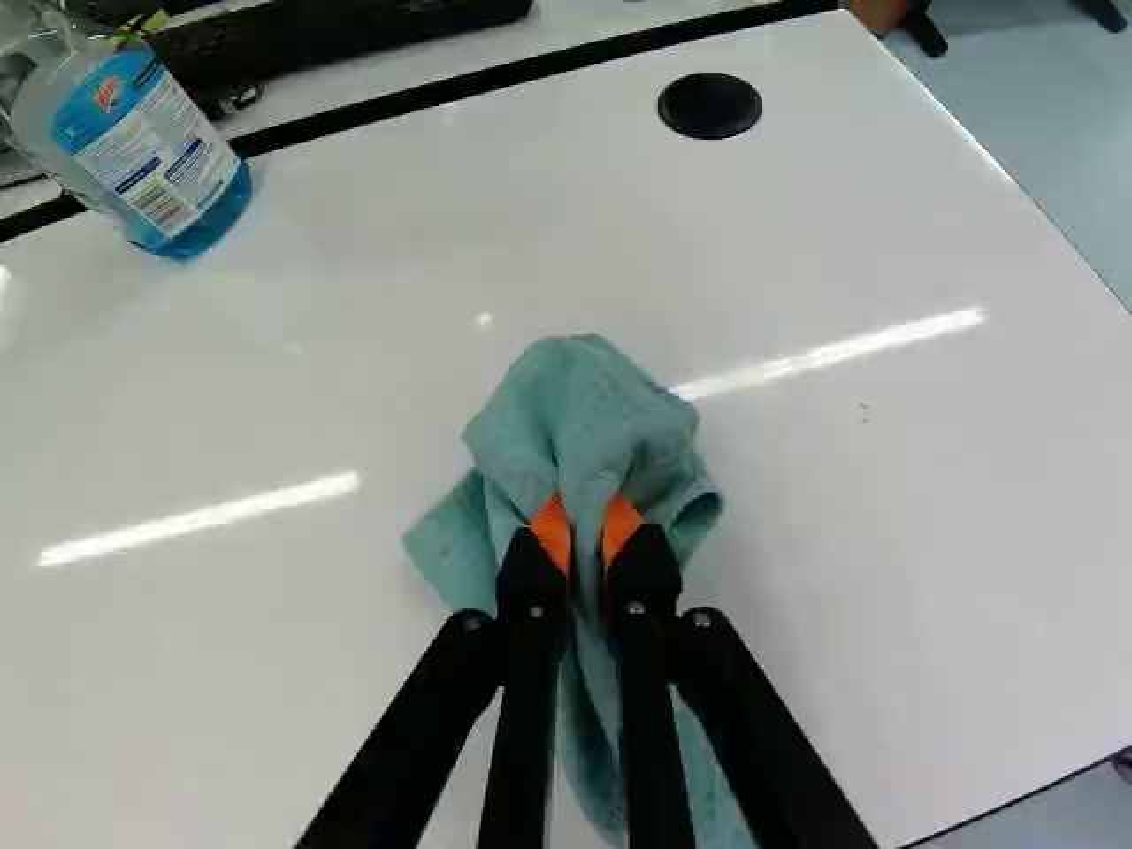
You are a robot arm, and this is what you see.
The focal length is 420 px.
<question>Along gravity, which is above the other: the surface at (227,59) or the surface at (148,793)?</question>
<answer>the surface at (227,59)</answer>
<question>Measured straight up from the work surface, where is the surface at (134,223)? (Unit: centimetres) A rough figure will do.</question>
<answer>around 4 centimetres</answer>
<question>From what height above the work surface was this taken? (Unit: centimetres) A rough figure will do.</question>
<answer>around 25 centimetres</answer>
